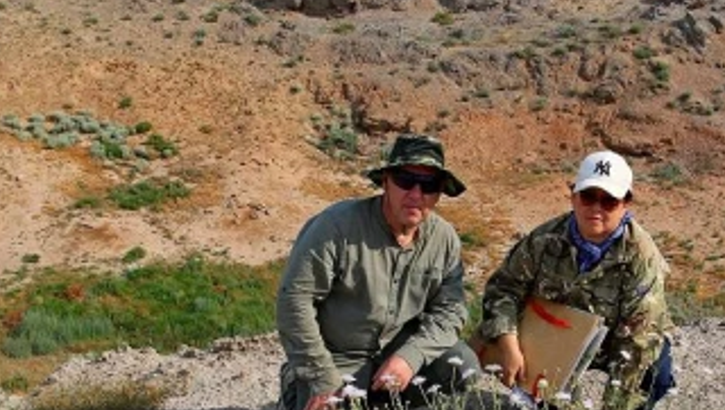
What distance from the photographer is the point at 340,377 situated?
15.6 ft

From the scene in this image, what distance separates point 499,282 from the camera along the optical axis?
499 cm

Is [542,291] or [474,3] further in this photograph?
[474,3]

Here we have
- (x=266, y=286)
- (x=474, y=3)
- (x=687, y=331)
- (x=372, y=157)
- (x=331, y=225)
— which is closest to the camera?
(x=331, y=225)

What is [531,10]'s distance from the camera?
22.5 metres

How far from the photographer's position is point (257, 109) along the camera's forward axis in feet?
61.9

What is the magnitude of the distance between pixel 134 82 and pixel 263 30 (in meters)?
3.10

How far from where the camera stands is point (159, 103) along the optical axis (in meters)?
18.7

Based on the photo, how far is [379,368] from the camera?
499 cm

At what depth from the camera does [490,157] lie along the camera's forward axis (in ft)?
60.9

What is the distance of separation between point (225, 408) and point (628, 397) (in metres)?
2.34

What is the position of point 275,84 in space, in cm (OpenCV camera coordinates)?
(-148, -204, 1960)

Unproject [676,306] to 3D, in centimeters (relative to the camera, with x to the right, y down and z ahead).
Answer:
(300, 97, 1078)

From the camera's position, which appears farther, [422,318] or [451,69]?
[451,69]

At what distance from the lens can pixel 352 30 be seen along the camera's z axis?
70.1 feet

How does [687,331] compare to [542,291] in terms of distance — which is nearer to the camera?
[542,291]

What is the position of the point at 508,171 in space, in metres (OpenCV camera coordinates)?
(2.33, -0.54, 18.17)

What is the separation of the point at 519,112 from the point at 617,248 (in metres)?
14.8

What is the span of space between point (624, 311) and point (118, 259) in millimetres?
9993

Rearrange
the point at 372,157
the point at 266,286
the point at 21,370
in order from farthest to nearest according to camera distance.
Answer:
the point at 372,157 → the point at 266,286 → the point at 21,370

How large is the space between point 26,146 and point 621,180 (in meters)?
13.7

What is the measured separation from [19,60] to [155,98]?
97.1 inches

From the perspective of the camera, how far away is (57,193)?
15.7 m
